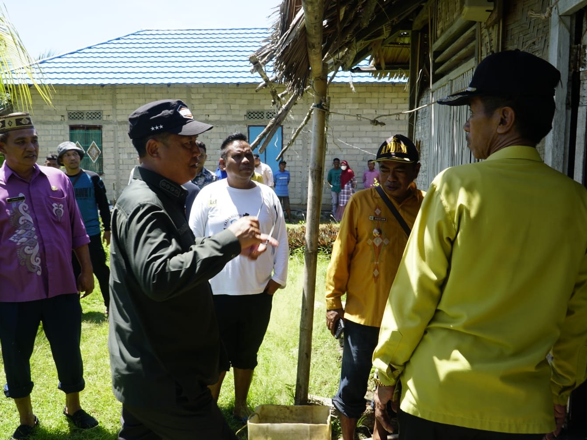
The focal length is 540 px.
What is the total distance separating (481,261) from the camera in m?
1.80

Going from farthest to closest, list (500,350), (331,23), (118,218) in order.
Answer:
(331,23), (118,218), (500,350)

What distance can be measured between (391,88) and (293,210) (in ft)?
15.1

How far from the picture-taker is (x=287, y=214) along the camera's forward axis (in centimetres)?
1572

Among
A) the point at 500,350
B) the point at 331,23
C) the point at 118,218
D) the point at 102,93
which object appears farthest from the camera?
the point at 102,93

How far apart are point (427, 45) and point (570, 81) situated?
3.44 m

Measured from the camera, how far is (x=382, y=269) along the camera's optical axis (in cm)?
327

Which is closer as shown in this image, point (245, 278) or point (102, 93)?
point (245, 278)

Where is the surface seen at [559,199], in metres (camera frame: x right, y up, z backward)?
(0.90, 0.07, -1.84)

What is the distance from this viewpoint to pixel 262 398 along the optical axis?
14.0ft

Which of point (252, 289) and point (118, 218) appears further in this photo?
point (252, 289)

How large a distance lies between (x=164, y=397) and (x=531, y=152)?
1.69 m

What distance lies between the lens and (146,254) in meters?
1.99

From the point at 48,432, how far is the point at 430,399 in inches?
122

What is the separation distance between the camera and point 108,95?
52.6ft

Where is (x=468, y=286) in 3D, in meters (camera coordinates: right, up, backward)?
(0.59, -0.22, -1.82)

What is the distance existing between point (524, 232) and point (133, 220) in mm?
1426

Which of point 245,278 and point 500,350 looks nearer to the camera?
point 500,350

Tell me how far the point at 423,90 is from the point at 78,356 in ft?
15.5

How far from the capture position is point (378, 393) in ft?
6.91

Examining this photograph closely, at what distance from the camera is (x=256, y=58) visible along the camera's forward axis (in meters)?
3.65

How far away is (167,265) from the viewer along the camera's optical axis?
195 cm

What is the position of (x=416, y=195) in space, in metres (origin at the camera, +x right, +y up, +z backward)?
(0.79, 0.16, -3.44)
